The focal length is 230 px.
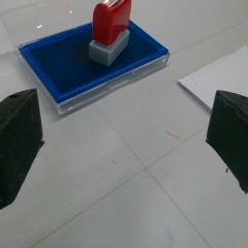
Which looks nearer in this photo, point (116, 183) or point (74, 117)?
point (116, 183)

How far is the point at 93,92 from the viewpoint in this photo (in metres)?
0.206

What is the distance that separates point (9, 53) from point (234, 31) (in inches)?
11.29

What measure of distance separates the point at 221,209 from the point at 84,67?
16.7 centimetres

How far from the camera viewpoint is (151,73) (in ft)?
0.788

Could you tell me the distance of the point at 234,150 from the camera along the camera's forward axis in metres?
0.090

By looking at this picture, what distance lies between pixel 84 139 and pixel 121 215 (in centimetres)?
6.6

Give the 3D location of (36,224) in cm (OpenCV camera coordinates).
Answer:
(-5.7, 6.6, 14.3)

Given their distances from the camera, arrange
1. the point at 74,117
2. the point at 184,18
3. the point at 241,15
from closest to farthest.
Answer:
the point at 74,117, the point at 184,18, the point at 241,15

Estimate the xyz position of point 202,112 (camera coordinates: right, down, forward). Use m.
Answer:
(0.074, -0.011, 0.219)

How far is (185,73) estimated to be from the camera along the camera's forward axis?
0.815ft

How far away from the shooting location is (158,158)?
0.185 meters

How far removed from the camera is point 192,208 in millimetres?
166

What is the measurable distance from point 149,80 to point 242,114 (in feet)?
0.505

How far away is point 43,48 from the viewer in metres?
0.222

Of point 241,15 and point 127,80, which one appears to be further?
point 241,15

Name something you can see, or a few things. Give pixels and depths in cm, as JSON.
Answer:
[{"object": "red stamp", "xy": [110, 28], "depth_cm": 19.2}]

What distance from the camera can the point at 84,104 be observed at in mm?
205
